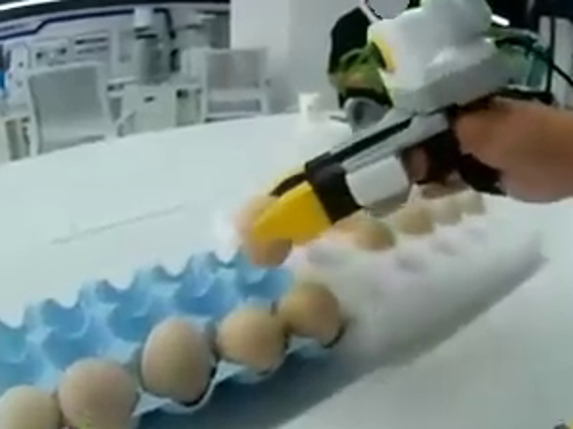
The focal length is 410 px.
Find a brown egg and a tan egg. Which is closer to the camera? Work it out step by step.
Brown egg: pixel (308, 308), depth ≈ 24.6 cm
Tan egg: pixel (252, 337), depth ≈ 22.1 cm
Comparison: 22.1 < 24.6
Closer: tan egg
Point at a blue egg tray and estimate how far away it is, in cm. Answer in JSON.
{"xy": [106, 322], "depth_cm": 23.9}
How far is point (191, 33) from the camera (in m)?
5.210
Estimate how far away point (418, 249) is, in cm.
36.6
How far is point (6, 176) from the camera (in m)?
0.692
